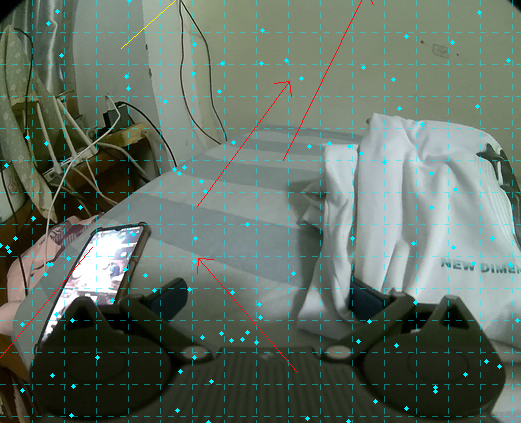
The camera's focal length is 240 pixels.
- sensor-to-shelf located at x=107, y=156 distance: 44 cm
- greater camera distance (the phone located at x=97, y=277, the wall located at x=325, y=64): the wall
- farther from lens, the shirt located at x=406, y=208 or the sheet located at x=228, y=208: the sheet
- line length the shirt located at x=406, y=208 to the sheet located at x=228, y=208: 17 cm
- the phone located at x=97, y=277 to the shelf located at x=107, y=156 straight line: 40 cm
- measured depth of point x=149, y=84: 43 cm
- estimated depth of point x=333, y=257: 14 cm
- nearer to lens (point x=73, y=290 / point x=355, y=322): point x=355, y=322
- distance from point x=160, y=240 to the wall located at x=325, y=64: 44 cm
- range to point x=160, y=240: 21 cm
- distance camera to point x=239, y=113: 54 cm
